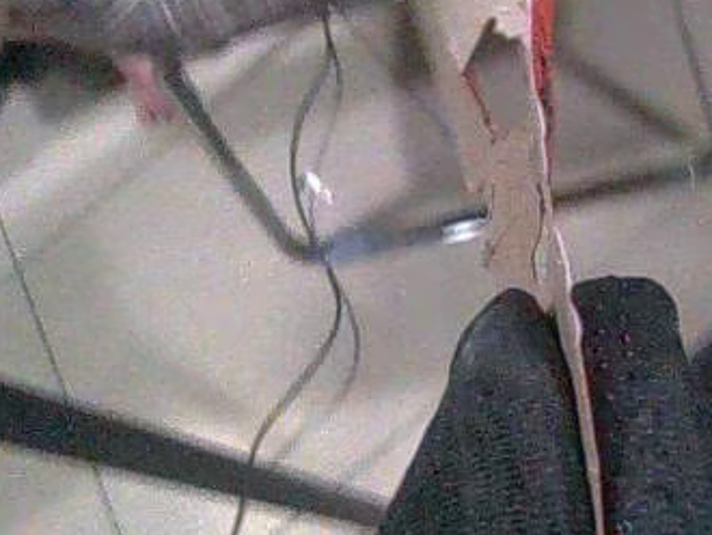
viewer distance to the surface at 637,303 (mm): 82
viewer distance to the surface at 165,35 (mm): 630
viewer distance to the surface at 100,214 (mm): 1138
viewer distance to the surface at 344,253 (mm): 941
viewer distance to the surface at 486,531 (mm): 62
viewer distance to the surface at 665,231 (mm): 799
